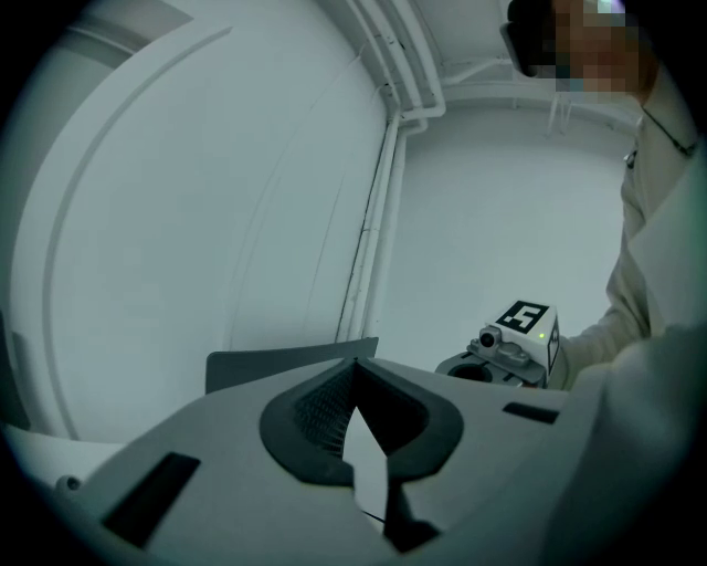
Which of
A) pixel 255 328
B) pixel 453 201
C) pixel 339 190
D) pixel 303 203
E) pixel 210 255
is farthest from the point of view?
pixel 453 201

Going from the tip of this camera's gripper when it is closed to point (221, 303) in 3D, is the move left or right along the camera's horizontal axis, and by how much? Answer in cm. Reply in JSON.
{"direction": "left", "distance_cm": 36.1}

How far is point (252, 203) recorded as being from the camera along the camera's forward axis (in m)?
0.422

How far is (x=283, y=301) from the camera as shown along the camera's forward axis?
55.1 cm

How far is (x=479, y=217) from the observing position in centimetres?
82.9

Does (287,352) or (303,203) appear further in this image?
(303,203)

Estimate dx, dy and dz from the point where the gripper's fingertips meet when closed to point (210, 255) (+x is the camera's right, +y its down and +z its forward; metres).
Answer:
(-0.369, -0.110, 0.232)

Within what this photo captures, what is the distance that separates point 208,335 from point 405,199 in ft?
4.243

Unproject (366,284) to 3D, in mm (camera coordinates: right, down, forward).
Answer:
(64, 32, 851)

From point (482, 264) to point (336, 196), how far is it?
0.846 meters

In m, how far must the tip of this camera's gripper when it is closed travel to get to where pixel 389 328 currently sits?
0.894

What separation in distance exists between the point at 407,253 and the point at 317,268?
0.597 m

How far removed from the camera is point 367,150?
3.054ft

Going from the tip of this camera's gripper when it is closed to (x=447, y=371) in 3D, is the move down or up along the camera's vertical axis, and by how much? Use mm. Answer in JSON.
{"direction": "down", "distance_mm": 57}

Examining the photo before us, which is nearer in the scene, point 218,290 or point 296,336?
point 218,290

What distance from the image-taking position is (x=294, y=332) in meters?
0.598

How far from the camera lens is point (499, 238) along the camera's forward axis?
751mm

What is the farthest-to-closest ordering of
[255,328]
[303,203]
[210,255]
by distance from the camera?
[303,203]
[255,328]
[210,255]

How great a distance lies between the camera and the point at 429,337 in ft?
2.725

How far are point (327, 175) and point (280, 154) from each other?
9.91 inches

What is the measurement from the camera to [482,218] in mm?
821

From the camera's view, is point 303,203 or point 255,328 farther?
point 303,203

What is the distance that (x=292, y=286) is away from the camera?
0.581m

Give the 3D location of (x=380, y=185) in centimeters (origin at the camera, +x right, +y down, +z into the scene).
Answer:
(16.9, -58.8, 96.1)

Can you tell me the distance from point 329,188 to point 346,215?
0.161 metres

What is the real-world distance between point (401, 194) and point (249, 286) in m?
1.158

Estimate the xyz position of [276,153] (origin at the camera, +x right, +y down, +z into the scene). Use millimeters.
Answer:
(-258, -422, 452)
